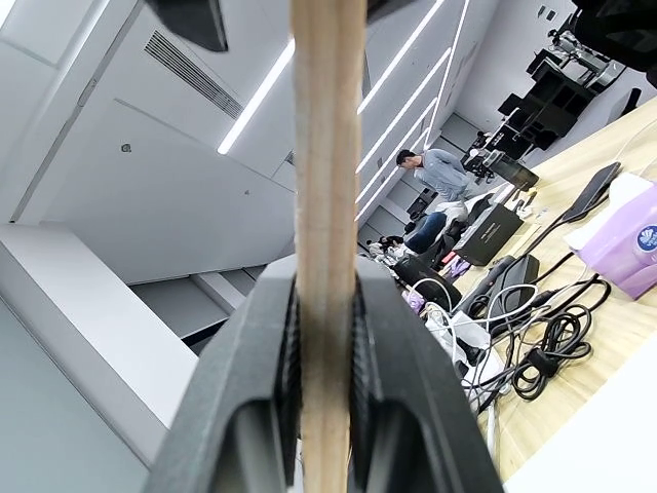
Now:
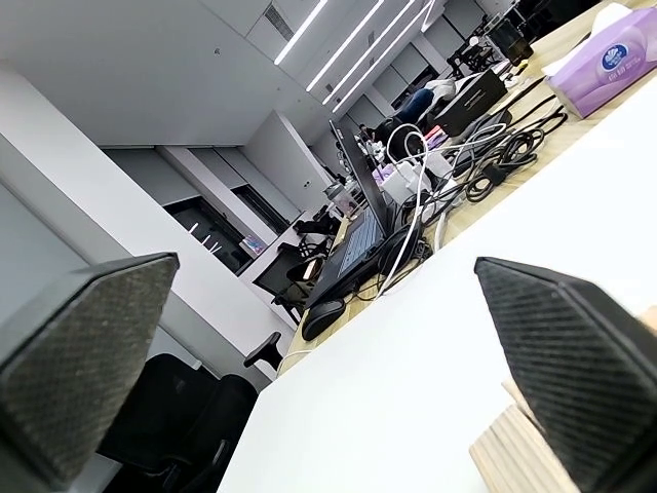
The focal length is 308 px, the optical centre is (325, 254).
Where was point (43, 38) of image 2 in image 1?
[95, 202]
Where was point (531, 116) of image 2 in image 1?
[563, 269]
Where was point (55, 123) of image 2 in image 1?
[96, 277]
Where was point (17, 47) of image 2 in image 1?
[70, 211]
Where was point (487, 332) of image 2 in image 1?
out of view
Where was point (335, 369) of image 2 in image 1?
out of view
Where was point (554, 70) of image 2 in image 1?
[579, 243]
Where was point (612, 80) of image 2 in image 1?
[655, 261]
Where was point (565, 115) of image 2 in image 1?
[607, 285]
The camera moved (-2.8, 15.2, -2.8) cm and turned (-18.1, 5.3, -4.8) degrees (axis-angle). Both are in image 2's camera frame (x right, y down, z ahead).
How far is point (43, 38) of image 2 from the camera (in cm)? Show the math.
In image 1: (95, 202)
Lens distortion: too large to triangulate
Depth ≈ 165.5 cm
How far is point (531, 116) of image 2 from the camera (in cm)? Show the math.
In image 1: (563, 269)
Lens distortion: small
Without the rotation = (563, 269) rotated by (18.1, -5.3, 4.8) degrees = (527, 190)
Shift in y = 190 - 116 = 74 px
Pixels from centre = 190 - 254 = -64 px
Depth = (focal length * move down - pixels from centre * move ahead) / shift = (308 * 15.2 - (-64) * (-2.8)) / 74 = (4681.6 - 179.2) / 74 = 4502.4 / 74 = 60.8 cm
